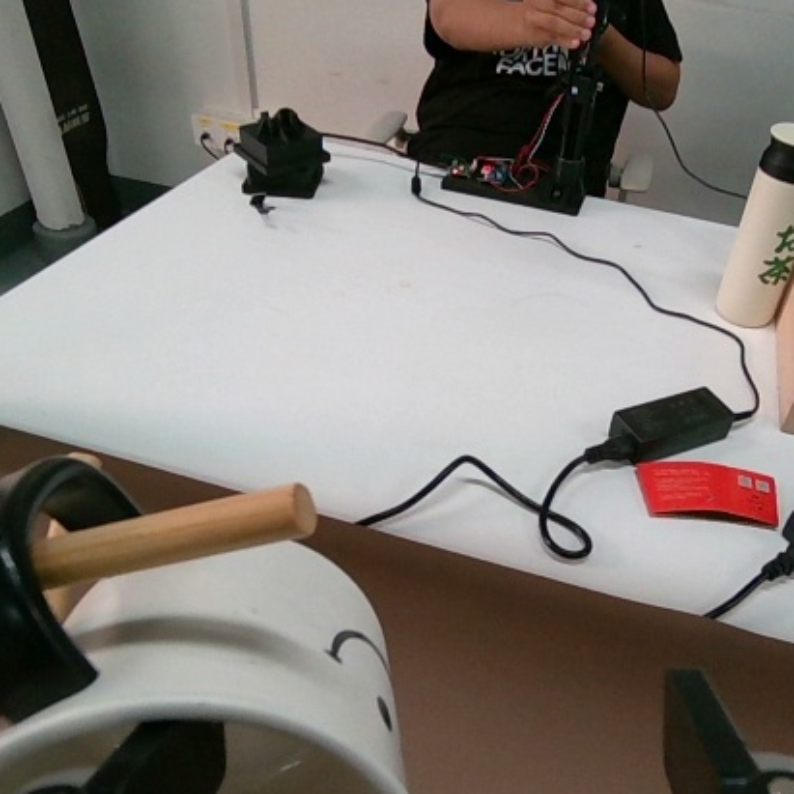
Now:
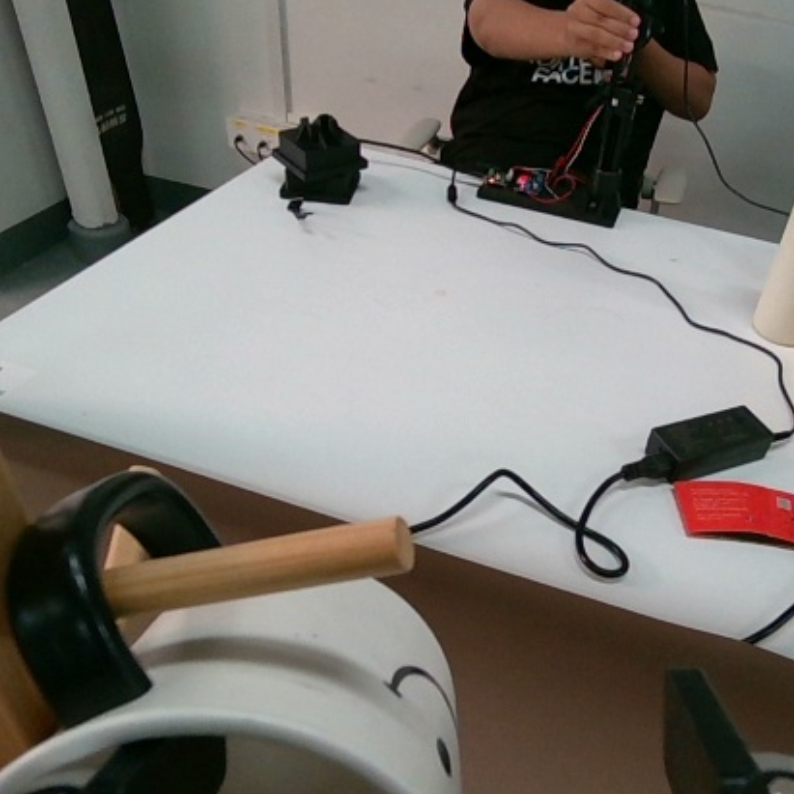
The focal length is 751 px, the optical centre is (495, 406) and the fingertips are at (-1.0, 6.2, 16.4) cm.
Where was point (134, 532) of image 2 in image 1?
[58, 517]
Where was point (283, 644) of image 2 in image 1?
[224, 622]
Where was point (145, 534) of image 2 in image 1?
[69, 518]
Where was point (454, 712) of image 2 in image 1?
[390, 672]
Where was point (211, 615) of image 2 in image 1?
[145, 594]
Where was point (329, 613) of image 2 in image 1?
[267, 587]
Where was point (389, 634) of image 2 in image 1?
[327, 602]
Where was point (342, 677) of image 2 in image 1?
[285, 652]
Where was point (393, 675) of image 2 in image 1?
[332, 641]
